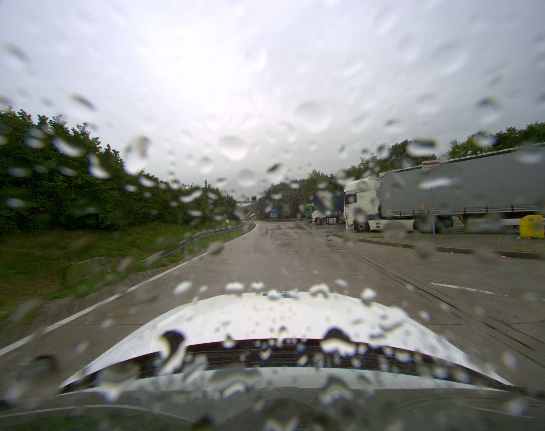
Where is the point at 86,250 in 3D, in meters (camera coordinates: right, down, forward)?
(-7.23, 1.38, 7.77)

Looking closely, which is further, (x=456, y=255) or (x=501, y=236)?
(x=501, y=236)

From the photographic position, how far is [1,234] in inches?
259

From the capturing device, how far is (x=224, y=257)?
7.72 metres

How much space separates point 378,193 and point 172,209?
49.7 feet

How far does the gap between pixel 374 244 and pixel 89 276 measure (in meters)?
10.3

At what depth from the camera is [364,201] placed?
45.9 feet

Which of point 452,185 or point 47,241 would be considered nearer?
point 47,241

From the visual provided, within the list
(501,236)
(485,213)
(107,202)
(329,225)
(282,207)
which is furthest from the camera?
(282,207)

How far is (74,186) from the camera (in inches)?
340

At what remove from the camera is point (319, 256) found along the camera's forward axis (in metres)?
7.47

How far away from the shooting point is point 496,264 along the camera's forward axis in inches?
212

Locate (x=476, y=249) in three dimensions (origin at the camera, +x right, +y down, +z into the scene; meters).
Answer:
(6.40, 1.10, 6.51)

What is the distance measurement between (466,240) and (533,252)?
2.22 m

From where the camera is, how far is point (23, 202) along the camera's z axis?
287 inches

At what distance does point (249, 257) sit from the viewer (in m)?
7.59

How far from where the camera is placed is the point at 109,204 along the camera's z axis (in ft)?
31.6

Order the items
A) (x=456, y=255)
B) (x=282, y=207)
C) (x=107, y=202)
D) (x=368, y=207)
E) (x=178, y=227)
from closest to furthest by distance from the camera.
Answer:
(x=456, y=255) < (x=107, y=202) < (x=368, y=207) < (x=178, y=227) < (x=282, y=207)

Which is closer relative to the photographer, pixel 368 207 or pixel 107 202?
pixel 107 202

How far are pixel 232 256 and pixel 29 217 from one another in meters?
7.33

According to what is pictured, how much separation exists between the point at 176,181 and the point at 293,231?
11313 mm

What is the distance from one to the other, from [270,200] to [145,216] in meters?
68.0

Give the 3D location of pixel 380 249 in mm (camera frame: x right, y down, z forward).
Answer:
(4220, 1418, 8262)
